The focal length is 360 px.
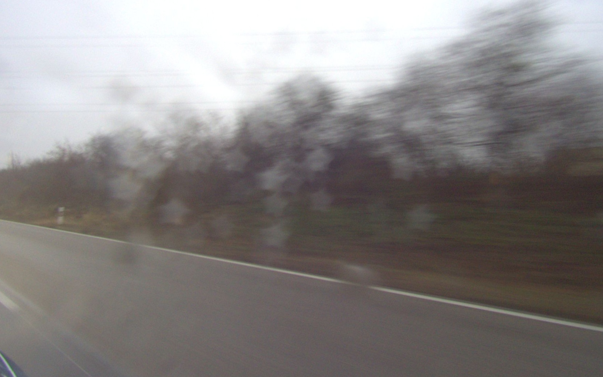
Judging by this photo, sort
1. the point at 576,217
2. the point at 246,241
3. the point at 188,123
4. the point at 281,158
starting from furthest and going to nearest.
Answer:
the point at 188,123, the point at 281,158, the point at 246,241, the point at 576,217

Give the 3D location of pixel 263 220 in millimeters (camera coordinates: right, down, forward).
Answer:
(-1339, 1101, 12647)

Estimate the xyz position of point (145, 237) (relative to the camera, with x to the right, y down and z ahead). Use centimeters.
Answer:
(-587, 178, 1346)

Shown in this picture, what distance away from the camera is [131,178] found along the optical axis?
71.5ft

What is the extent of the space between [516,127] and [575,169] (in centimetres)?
161

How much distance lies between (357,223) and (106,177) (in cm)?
2118

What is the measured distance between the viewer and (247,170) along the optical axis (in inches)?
610

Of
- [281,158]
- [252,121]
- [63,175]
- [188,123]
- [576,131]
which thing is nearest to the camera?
[576,131]

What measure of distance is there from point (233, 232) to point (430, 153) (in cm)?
706

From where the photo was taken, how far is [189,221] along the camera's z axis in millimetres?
15293

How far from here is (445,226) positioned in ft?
28.5

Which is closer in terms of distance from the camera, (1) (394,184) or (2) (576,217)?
(2) (576,217)

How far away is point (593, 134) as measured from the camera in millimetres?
8033

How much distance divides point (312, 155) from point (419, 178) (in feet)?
14.0

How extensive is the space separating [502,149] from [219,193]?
458 inches

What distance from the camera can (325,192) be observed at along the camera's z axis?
12692 millimetres

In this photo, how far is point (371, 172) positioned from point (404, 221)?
94.7 inches

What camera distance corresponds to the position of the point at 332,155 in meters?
14.5

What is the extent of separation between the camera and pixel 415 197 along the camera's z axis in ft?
32.2

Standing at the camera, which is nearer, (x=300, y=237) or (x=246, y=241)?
(x=300, y=237)

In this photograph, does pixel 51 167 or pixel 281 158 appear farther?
pixel 51 167

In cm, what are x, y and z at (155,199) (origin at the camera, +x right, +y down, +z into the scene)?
(-811, 58, 1987)

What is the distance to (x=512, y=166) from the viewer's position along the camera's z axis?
8.96 meters
